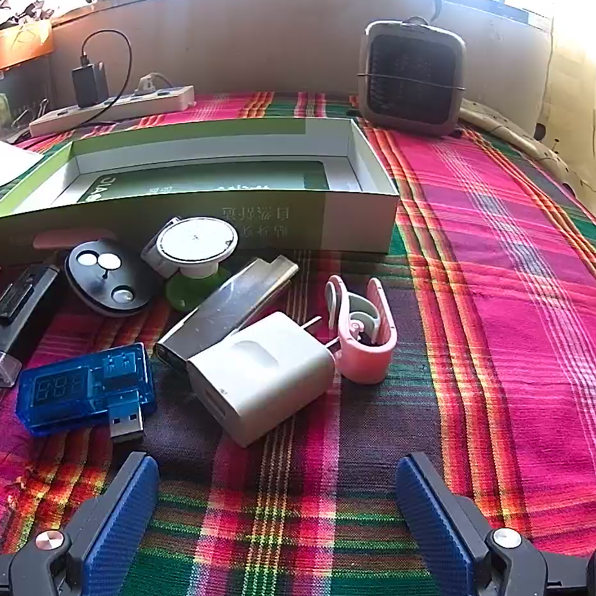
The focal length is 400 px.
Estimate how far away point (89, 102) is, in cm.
45.4
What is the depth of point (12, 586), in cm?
5.4
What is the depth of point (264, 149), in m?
0.293
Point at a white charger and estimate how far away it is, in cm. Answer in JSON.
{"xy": [270, 368], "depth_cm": 12.7}
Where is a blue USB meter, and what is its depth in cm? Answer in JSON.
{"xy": [109, 385], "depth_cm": 13.4}
